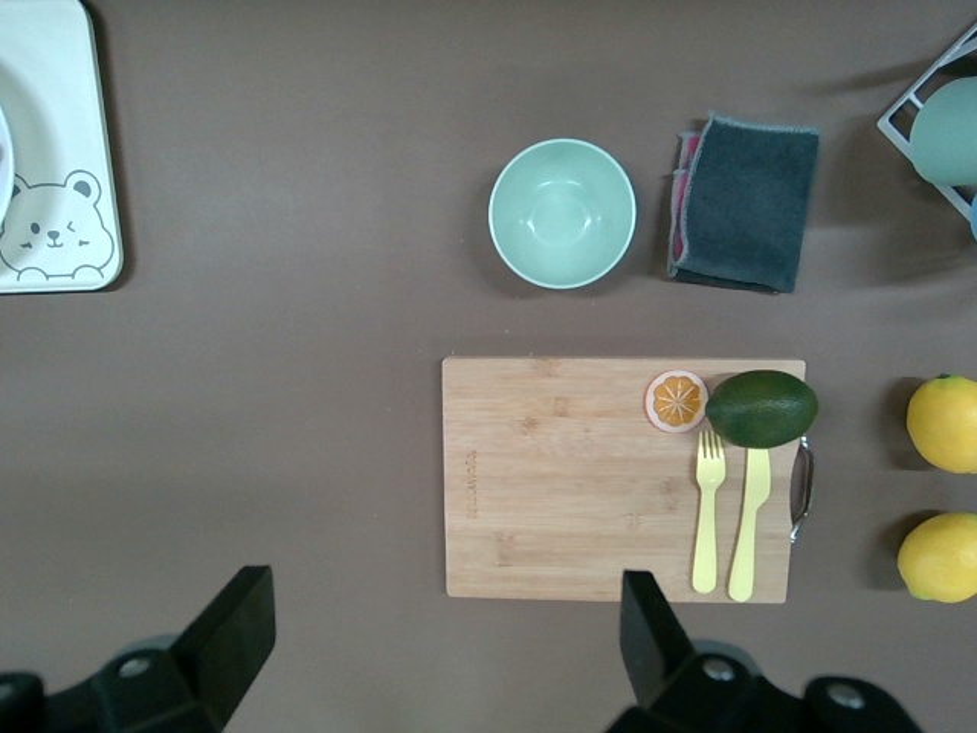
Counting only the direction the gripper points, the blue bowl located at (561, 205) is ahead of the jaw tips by 0.384m.
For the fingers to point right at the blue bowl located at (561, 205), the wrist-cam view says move up.
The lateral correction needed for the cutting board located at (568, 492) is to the right.
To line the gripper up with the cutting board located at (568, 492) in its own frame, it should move 0.087m right and 0.104m down.
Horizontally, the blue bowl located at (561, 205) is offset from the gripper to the right.
